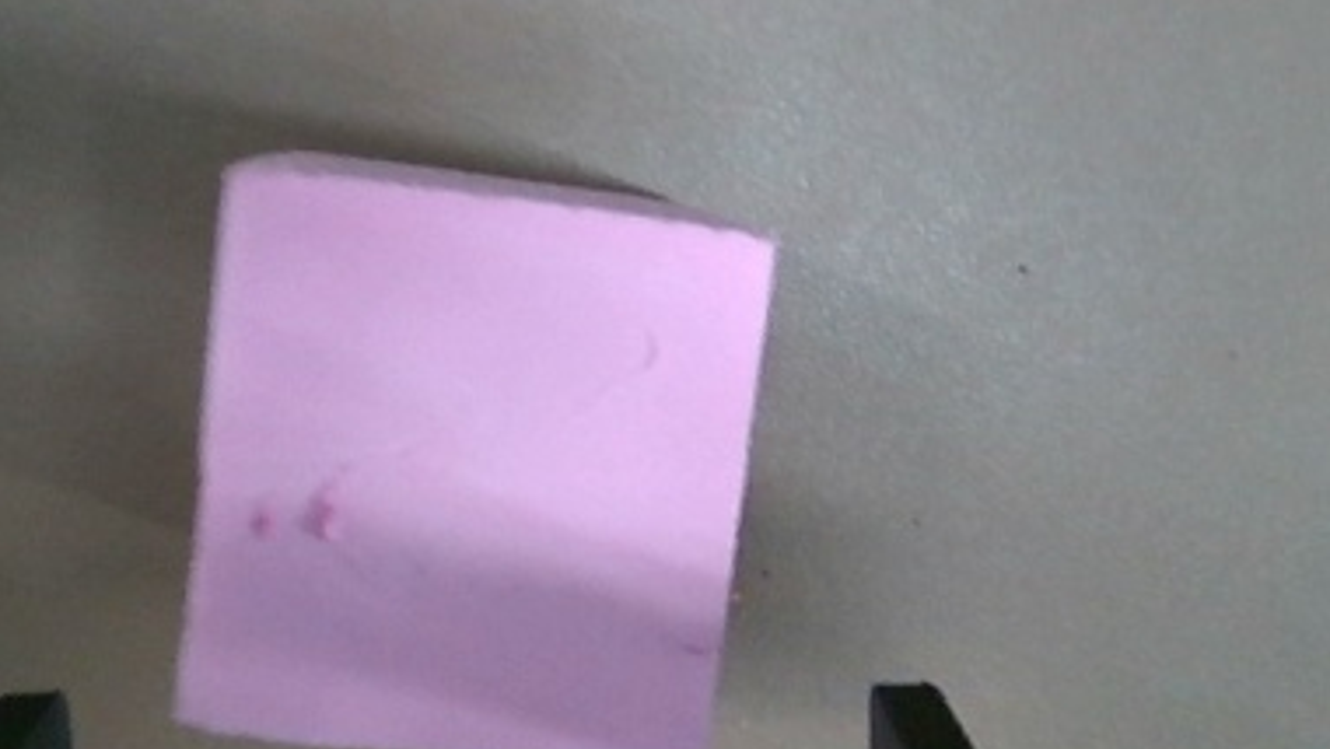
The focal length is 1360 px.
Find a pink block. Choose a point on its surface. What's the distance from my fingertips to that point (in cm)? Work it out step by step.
Where the fingertips would meet: at (475, 705), depth ~ 16.4 cm
Pink block: at (481, 383), depth ~ 14.8 cm
Forward = object depth - fingertip depth = 14.8 - 16.4 = -1.6 cm
Right of the fingertips ~ 0.2 cm
Down from the fingertips ~ -4.1 cm
Distance = sqrt(forward**2 + right**2 + down**2) = sqrt((-1.6)**2 + 0.2**2 + (-4.1)**2) = 4.4 cm
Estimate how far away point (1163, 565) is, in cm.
21.6
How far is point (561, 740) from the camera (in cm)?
15.1
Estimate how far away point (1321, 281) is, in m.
0.21
